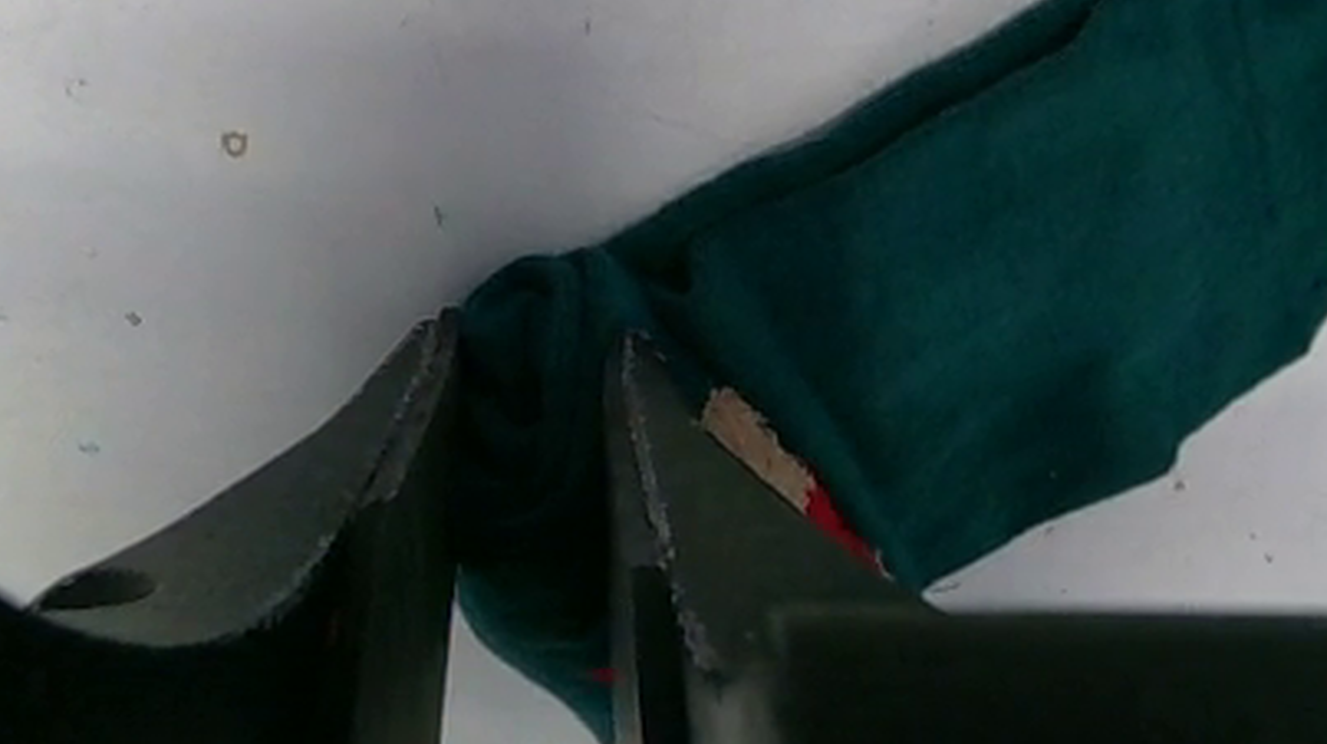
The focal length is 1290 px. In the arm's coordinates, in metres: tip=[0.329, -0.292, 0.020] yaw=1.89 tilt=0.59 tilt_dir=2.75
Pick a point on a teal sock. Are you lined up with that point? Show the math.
Teal sock: at (1022, 232)
Spot straight below the gripper: (536, 355)
Offset right in the picture ~ 0.072 m
Offset up in the picture ~ 0.001 m
Picture right, in the arm's axes = (cos(yaw), sin(yaw)) = (cos(1.89), sin(1.89)) = (-0.314, 0.949)
Picture up, in the arm's axes = (-sin(yaw), cos(yaw)) = (-0.949, -0.314)
Move = offset right * picture right + offset up * picture up = 0.072 * (-0.314, 0.949) + 0.001 * (-0.949, -0.314) = (-0.024, 0.068) m
Goal = tip + move = (0.329, -0.292) + (-0.024, 0.068) = (0.305, -0.224) m
Distance to move = sqrt((-0.024)**2 + 0.068**2) = 0.072 m
Lined up (within 0.02 m)? 0.072 >= 0.02, so no
